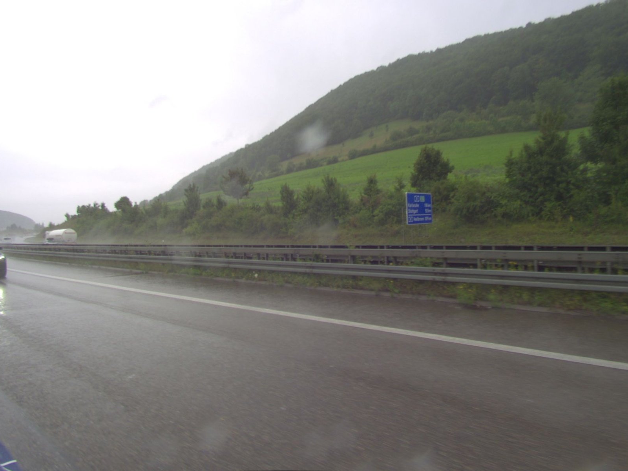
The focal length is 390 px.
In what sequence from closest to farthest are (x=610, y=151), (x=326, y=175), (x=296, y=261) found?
(x=296, y=261) → (x=610, y=151) → (x=326, y=175)

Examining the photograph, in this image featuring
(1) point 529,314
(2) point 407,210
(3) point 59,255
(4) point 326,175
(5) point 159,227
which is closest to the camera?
(1) point 529,314

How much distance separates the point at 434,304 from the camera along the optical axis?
9.56 m

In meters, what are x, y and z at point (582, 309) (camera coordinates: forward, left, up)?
(7.82, -5.07, -1.37)

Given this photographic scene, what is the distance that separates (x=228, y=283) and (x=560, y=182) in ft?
88.9

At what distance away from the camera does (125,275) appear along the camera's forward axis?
1981 centimetres

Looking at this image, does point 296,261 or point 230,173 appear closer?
point 296,261

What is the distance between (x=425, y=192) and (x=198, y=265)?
90.5 feet

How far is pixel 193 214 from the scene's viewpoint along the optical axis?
63542mm

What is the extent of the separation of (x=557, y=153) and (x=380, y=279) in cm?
2677

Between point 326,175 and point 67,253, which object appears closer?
point 67,253

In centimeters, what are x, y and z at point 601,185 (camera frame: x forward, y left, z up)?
(2822, -1958, 330)

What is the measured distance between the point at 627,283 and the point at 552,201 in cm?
2539

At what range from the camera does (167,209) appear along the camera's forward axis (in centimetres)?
7089

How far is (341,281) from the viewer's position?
11512mm

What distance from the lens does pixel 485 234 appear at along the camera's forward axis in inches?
1210

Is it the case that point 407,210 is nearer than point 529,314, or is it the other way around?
point 529,314

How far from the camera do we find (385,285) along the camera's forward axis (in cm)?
1049

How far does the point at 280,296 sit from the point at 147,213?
69.6 m

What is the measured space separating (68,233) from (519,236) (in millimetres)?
65518

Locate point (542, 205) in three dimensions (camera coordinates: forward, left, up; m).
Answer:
(30.69, -17.08, 2.17)

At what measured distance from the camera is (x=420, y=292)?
9.87 meters

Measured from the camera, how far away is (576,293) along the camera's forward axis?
26.4 feet
